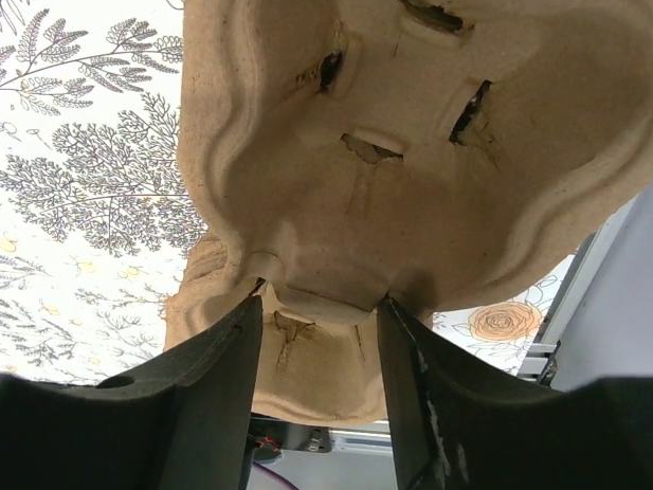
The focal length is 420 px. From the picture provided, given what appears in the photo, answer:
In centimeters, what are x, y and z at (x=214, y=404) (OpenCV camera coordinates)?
(-2.3, 3.3, 8.4)

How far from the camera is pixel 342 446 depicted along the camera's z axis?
0.405m

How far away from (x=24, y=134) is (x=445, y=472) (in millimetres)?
220

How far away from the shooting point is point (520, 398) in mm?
61

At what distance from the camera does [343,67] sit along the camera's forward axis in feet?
0.407

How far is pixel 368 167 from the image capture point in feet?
0.462

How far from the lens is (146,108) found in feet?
0.574

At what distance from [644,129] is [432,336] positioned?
64 millimetres

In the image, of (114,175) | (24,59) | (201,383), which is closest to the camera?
(201,383)

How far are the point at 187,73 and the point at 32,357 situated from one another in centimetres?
35.8

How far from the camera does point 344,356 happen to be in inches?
8.23

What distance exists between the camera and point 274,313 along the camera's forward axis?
217 millimetres

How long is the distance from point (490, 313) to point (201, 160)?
0.197 meters

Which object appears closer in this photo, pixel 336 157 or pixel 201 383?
pixel 201 383

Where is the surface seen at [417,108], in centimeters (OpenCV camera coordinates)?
(2.9, -4.3, 13.1)

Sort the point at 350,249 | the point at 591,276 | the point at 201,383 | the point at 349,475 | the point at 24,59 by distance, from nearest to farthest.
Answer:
the point at 201,383 → the point at 350,249 → the point at 24,59 → the point at 591,276 → the point at 349,475

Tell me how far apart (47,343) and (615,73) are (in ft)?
1.271

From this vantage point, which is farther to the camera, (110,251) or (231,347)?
(110,251)

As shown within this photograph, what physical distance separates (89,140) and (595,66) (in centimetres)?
19.4

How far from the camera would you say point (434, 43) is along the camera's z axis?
0.117m

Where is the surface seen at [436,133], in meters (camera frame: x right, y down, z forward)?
(0.036, -0.036, 0.135)

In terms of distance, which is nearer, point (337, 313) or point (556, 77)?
point (556, 77)

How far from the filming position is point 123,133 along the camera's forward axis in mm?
185
